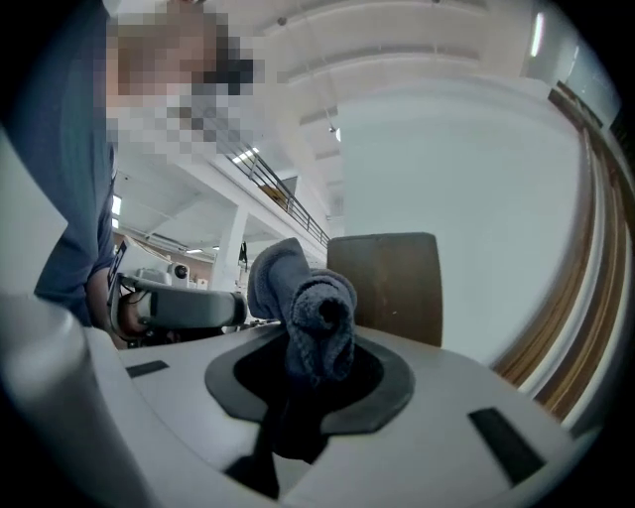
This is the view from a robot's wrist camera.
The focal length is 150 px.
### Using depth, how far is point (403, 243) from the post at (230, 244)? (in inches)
87.9

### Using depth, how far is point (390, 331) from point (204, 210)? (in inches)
141.0

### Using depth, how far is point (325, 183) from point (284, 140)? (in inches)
96.1

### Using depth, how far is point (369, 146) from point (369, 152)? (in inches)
1.1

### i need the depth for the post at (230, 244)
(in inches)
77.1

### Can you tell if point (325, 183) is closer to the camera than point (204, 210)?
Nope

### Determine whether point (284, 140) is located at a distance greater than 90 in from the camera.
Yep

